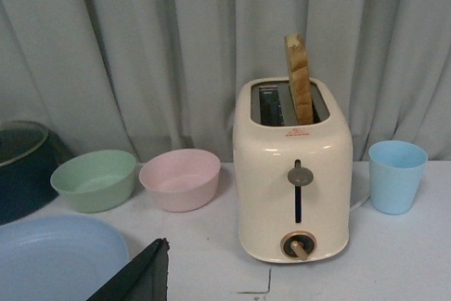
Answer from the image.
The lateral move that lines the hand up with the blue cup is 15.3 centimeters to the right.
The approach depth from the fingertips to the blue cup is about 32.5 centimeters.
